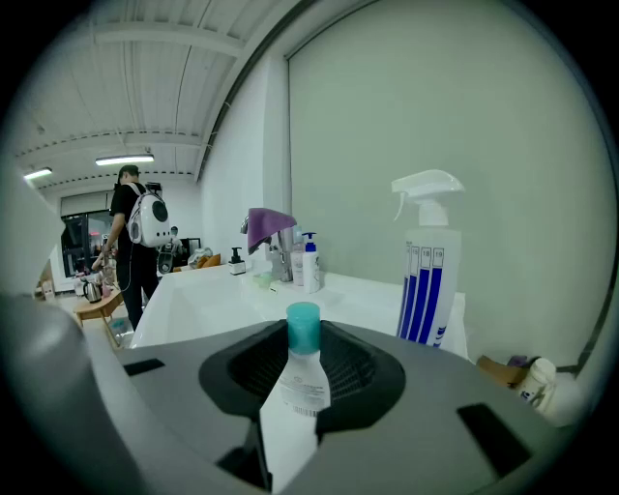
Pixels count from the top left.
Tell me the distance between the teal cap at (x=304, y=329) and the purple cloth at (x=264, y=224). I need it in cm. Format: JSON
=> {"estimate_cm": 41.0}
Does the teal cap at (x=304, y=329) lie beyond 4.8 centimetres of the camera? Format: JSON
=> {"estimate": true}
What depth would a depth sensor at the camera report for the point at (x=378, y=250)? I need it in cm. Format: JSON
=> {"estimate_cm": 52.5}
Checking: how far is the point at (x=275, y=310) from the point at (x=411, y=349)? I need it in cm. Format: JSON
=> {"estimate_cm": 45.6}
